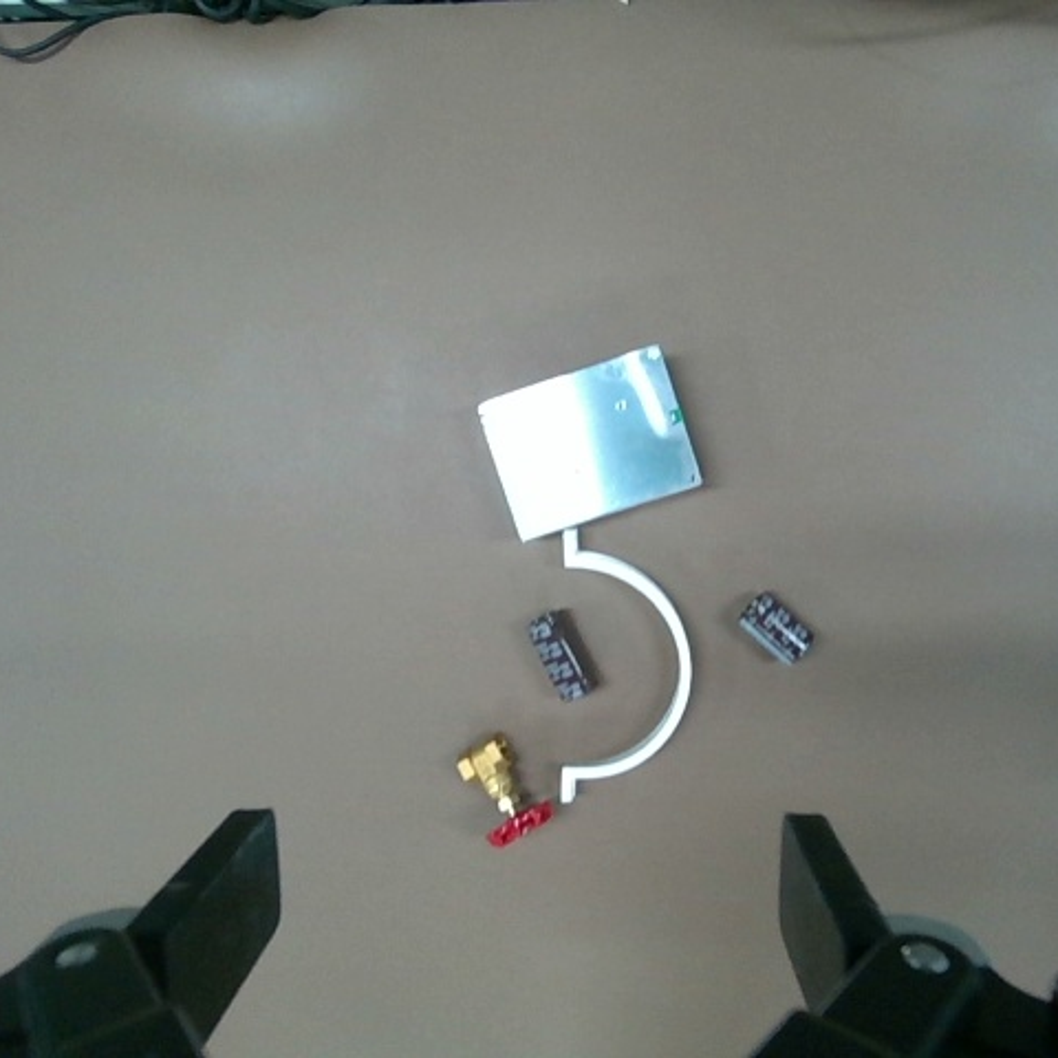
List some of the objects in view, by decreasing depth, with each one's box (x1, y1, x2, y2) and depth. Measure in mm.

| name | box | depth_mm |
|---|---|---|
| brass valve | [456, 734, 553, 849] | 623 |
| white curved plastic part | [560, 527, 692, 805] | 608 |
| silver metal plate | [478, 346, 701, 540] | 583 |

